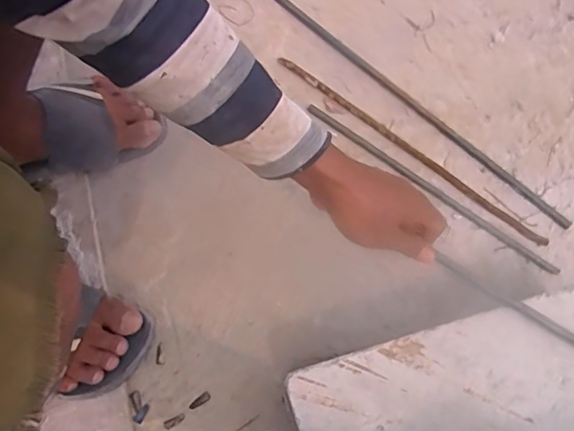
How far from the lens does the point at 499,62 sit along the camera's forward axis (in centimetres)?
72.7

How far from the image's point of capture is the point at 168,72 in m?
0.381

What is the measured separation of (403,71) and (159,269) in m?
0.428

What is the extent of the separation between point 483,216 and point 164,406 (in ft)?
1.480

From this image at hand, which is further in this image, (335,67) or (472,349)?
(335,67)

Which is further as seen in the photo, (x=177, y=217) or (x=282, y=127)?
(x=177, y=217)

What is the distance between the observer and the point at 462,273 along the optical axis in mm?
633

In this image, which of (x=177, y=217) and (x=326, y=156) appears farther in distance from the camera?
(x=177, y=217)

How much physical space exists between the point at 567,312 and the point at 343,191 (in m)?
0.271

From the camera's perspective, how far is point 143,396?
582mm

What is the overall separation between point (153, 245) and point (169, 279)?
1.86 inches

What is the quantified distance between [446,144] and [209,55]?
39.8cm

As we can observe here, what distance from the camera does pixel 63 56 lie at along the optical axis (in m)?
0.723

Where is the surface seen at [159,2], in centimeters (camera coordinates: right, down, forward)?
(-9.1, -15.1, 36.6)

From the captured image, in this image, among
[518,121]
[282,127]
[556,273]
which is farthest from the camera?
[518,121]

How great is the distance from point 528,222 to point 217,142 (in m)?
0.428

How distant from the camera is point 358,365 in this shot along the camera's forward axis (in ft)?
1.625

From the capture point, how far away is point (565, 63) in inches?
28.69

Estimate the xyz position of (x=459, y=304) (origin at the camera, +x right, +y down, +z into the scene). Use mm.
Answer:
(206, 106, 614)

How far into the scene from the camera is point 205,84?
0.394 m

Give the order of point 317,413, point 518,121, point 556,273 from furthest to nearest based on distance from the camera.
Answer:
point 518,121, point 556,273, point 317,413

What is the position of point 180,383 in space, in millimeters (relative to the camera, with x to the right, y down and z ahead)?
(-121, 192, 590)

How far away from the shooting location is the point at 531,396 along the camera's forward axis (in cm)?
49.0
